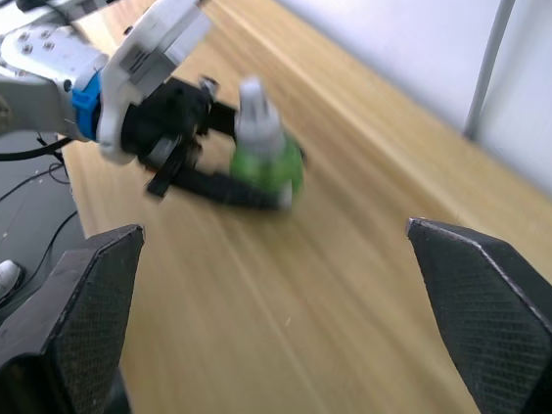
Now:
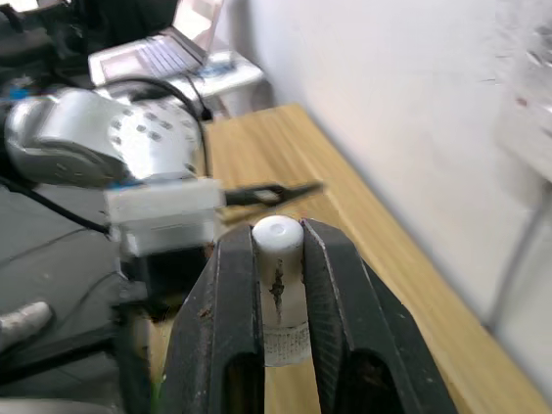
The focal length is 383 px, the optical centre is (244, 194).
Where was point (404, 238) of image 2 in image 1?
[359, 66]
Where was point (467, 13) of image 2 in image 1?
out of view
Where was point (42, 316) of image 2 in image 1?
[10, 274]
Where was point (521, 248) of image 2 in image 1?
[501, 12]
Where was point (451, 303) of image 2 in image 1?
[424, 120]
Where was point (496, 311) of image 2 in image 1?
[477, 113]
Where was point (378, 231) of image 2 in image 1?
[328, 66]
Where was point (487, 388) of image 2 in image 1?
[477, 196]
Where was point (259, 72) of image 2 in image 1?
out of view
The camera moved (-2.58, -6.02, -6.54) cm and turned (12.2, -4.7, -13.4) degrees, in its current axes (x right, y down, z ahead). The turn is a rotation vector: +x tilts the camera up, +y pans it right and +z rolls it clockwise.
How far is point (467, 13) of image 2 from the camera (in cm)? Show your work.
In image 1: out of view, so can't triangulate
Depth ≈ 27.8 cm
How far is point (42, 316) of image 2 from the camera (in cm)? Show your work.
In image 1: (10, 274)
Lens distortion: small
Corrected for the turn = (10, 274) rotated by (-12.2, 4.7, 13.4) degrees = (19, 302)
Disparity in x = 19 − 42 = -23 px
Pixels from centre = 19 − 244 = -225 px
Depth = (focal length × move right − pixels from centre × move ahead) ÷ disparity = (383 × (-2.58) − (-225) × (-6.54)) ÷ (-23) = (-988.14 − 1471.5) ÷ (-23) = -2459.64 ÷ (-23) = 106.9 cm
